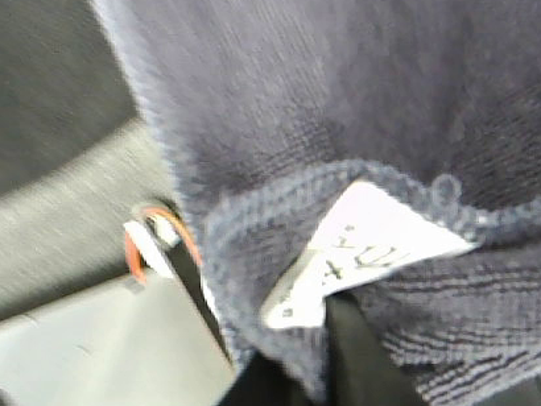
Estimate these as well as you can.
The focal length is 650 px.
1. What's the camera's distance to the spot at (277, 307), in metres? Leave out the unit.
0.105
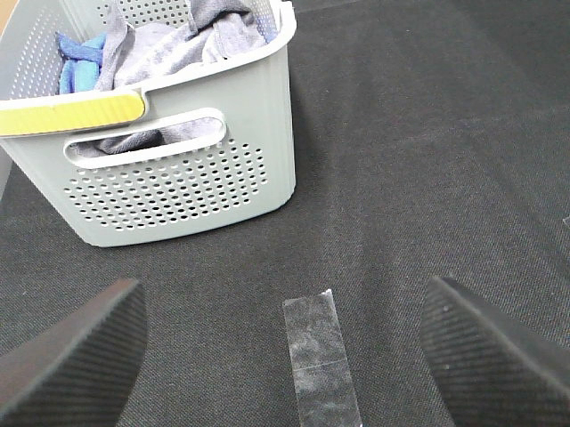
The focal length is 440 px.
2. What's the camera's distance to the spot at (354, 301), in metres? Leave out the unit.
0.383
